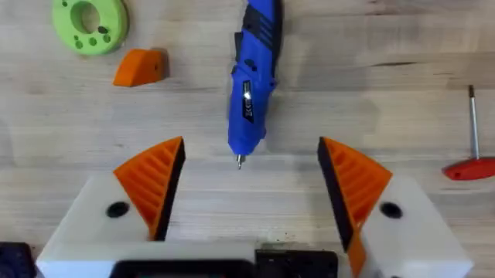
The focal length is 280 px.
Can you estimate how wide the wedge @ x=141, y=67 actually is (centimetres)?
roughly 4.2 centimetres
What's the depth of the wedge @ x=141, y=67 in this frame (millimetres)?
roughly 310 millimetres
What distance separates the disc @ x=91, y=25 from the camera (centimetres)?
roughly 36.5 centimetres
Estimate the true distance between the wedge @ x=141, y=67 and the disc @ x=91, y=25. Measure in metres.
roughly 0.122 metres
